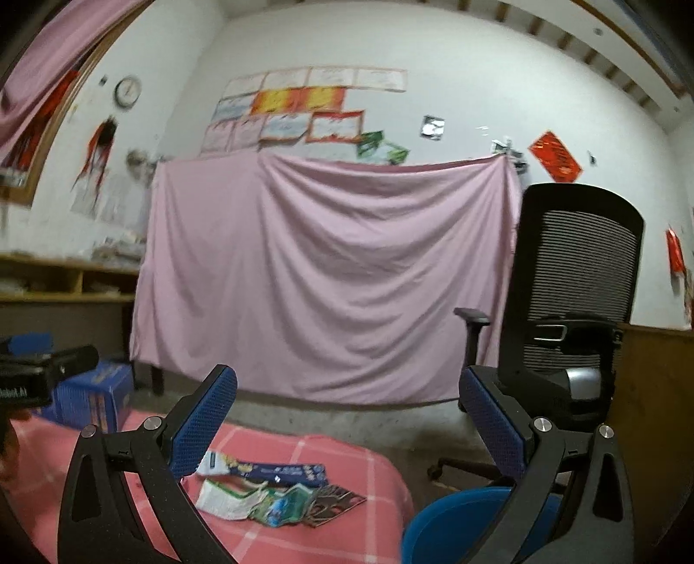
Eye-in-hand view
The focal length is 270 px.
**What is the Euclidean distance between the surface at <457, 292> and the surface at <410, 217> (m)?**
Looks like 0.371 meters.

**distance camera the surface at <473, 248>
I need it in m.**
Approximately 1.041 meters.

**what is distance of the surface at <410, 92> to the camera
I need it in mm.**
I'd estimate 1112 millimeters.

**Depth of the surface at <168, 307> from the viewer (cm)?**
It's 109.6 centimeters away.

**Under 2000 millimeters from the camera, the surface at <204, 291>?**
yes

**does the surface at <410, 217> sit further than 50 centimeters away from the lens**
yes

